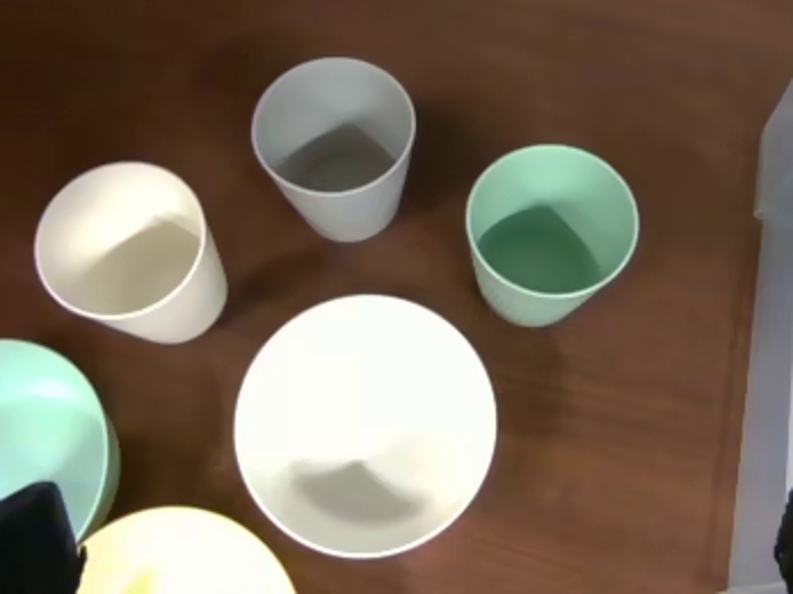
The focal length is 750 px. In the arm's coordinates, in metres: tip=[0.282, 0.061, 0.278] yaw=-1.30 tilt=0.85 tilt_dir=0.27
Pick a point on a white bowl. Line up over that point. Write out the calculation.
White bowl: at (369, 423)
Spot straight below the gripper: (432, 555)
Error right in the image ≈ -0.033 m
Error up in the image ≈ 0.063 m
Image right, in the arm's axes = (cos(yaw), sin(yaw)) = (cos(-1.30), sin(-1.30)) = (0.267, -0.964)
Image up, in the arm's axes = (-sin(yaw), cos(yaw)) = (0.964, 0.267)
Move = error right × image right + error up × image up = -0.033 × (0.267, -0.964) + 0.063 × (0.964, 0.267) = (0.052, 0.049) m
Goal = tip + move = (0.282, 0.061) + (0.052, 0.049) = (0.334, 0.110) m
Distance to move = √(0.052² + 0.049²) = 0.071 m
Lined up to begin with (within 0.02 m)? 0.071 ≥ 0.02, so no
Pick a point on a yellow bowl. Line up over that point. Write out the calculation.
Yellow bowl: at (186, 588)
Spot straight below the gripper: (432, 555)
Error right in the image ≈ -0.118 m
Error up in the image ≈ -0.016 m
Image right, in the arm's axes = (cos(yaw), sin(yaw)) = (cos(-1.30), sin(-1.30)) = (0.267, -0.964)
Image up, in the arm's axes = (-sin(yaw), cos(yaw)) = (0.964, 0.267)
Move = error right × image right + error up × image up = -0.118 × (0.267, -0.964) + (-0.016) × (0.964, 0.267) = (-0.047, 0.109) m
Goal = tip + move = (0.282, 0.061) + (-0.047, 0.109) = (0.235, 0.170) m
Distance to move = √((-0.047)² + 0.109²) = 0.119 m
Lined up to begin with (within 0.02 m)? 0.119 ≥ 0.02, so no
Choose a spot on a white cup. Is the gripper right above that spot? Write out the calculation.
White cup: at (126, 252)
Spot straight below the gripper: (432, 555)
Error right in the image ≈ -0.159 m
Error up in the image ≈ 0.144 m
Image right, in the arm's axes = (cos(yaw), sin(yaw)) = (cos(-1.30), sin(-1.30)) = (0.267, -0.964)
Image up, in the arm's axes = (-sin(yaw), cos(yaw)) = (0.964, 0.267)
Move = error right × image right + error up × image up = -0.159 × (0.267, -0.964) + 0.144 × (0.964, 0.267) = (0.096, 0.192) m
Goal = tip + move = (0.282, 0.061) + (0.096, 0.192) = (0.378, 0.253) m
Distance to move = √(0.096² + 0.192²) = 0.215 m
Lined up (within 0.02 m)? 0.215 ≥ 0.02, so no
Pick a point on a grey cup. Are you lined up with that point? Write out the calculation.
Grey cup: at (332, 145)
Spot straight below the gripper: (432, 555)
Error right in the image ≈ -0.058 m
Error up in the image ≈ 0.215 m
Image right, in the arm's axes = (cos(yaw), sin(yaw)) = (cos(-1.30), sin(-1.30)) = (0.267, -0.964)
Image up, in the arm's axes = (-sin(yaw), cos(yaw)) = (0.964, 0.267)
Move = error right × image right + error up × image up = -0.058 × (0.267, -0.964) + 0.215 × (0.964, 0.267) = (0.192, 0.113) m
Goal = tip + move = (0.282, 0.061) + (0.192, 0.113) = (0.474, 0.174) m
Distance to move = √(0.192² + 0.113²) = 0.223 m
Lined up (within 0.02 m)? 0.223 ≥ 0.02, so no
